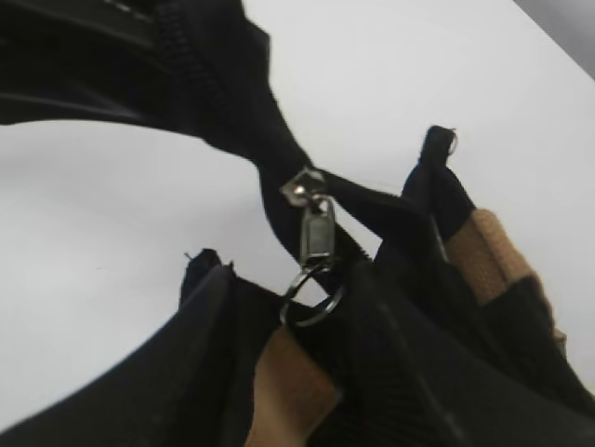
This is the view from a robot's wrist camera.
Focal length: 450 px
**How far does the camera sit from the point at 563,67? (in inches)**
Roughly 15.3 in.

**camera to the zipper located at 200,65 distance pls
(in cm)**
It's about 9.3 cm away.

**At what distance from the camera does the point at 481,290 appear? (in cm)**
Close to 14.1 cm.

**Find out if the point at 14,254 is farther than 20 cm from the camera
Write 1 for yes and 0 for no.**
1

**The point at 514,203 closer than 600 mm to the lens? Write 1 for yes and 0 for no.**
1

